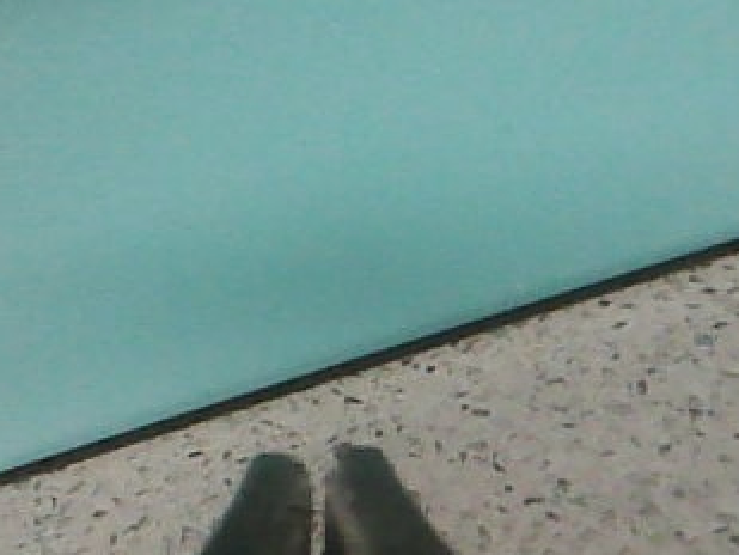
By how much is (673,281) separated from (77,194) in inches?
3.90

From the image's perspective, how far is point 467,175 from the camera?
0.575 feet

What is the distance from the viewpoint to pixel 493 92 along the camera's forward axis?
0.549ft

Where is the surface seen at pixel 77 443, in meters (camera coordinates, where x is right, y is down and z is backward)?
(-0.047, 0.027, -0.190)

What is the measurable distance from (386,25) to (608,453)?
0.069m

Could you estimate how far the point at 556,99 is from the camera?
171 mm

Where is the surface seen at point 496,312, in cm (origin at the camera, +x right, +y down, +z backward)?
(2.1, 0.6, -19.5)

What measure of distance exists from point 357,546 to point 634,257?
11.6 centimetres

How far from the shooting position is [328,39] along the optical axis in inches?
6.14

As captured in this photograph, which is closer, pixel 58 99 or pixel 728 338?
pixel 58 99

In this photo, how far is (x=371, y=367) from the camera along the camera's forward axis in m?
0.197

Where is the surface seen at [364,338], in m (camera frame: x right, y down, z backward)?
(-0.001, 0.010, -0.191)

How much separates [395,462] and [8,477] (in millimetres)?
66

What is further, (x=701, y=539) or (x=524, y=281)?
(x=524, y=281)

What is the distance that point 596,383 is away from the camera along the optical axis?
184mm

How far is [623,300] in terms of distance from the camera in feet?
0.649

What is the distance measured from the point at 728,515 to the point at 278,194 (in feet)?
0.246

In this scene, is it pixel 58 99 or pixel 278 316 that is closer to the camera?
pixel 58 99

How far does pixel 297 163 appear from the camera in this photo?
166 millimetres

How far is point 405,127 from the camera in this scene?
0.167m

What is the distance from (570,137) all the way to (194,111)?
56 millimetres
